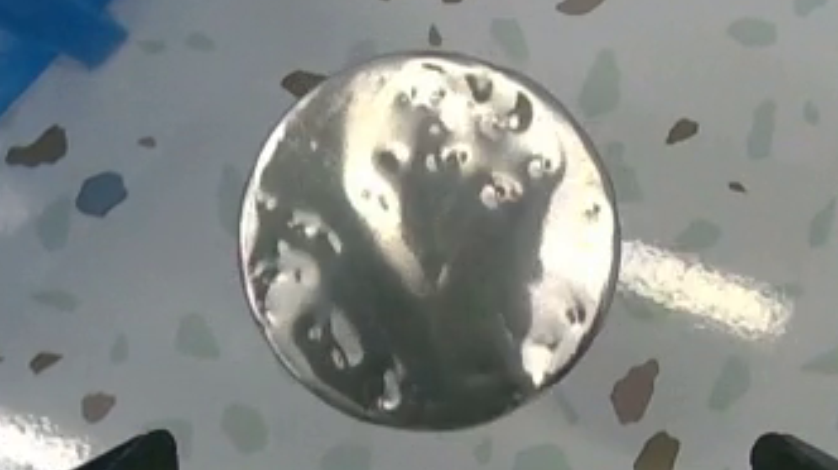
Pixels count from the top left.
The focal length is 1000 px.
the silver lid, width
[A] 2.6 centimetres
[B] 5.5 centimetres
[C] 11.5 centimetres
[D] 1.3 centimetres
[B] 5.5 centimetres

